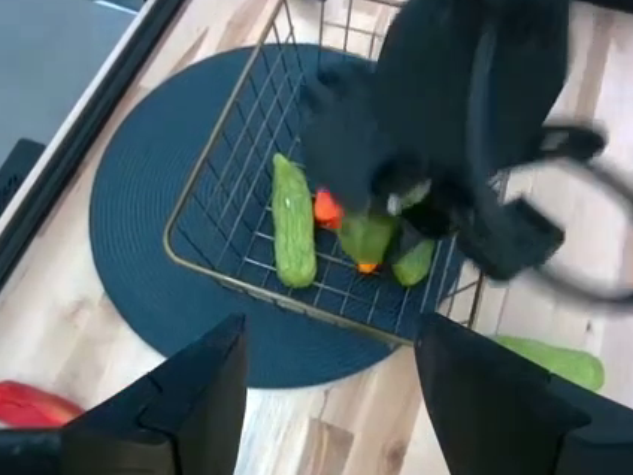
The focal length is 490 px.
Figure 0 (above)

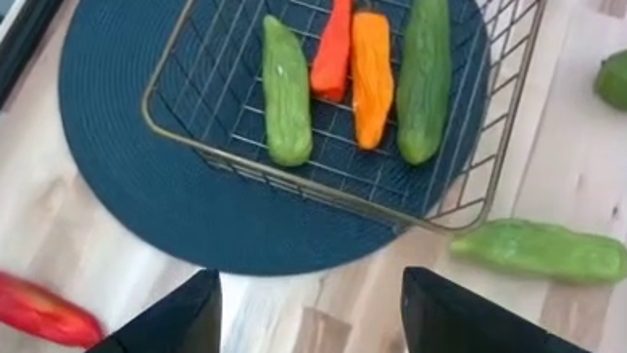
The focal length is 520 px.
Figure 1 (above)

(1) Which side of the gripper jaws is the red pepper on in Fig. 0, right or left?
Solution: left
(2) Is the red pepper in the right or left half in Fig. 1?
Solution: left
